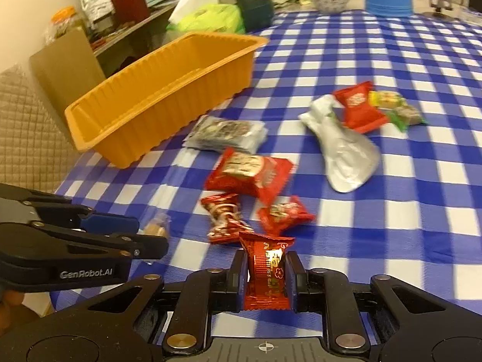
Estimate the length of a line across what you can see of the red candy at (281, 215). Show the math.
Actual size ≈ 3.6 cm
Edge pixels: (261, 225), (304, 206)
Apparent size = √((304 − 261)² + (225 − 206)²) = 47 px
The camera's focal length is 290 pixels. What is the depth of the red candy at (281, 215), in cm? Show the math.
Depth = focal length × actual size / apparent size = 290 × 3.6 / 47 = 22.2 cm
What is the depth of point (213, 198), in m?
0.245
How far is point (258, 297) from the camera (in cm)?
13.0
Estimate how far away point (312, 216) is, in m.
0.219
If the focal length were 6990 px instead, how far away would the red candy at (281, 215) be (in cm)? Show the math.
Depth = focal length × actual size / apparent size = 6990 × 3.6 / 47 = 535.4 cm
